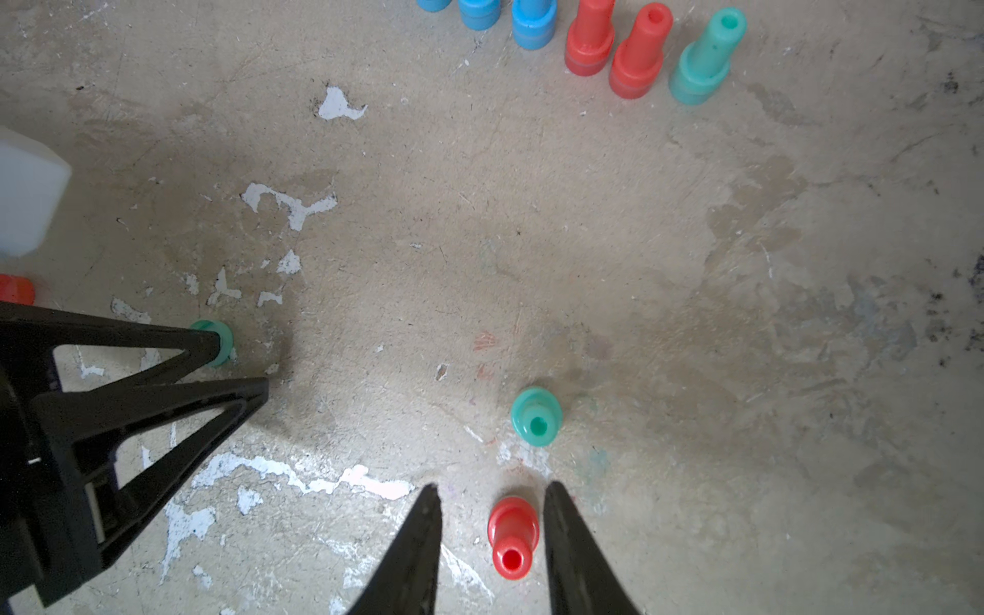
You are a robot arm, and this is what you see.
The in-plane displacement between the gripper axis and the red stamp at [512, 538] amounts to 0.9 cm to the right and 6.5 cm down.
The depth of the red stamp at [512, 538] is 15.2 cm.
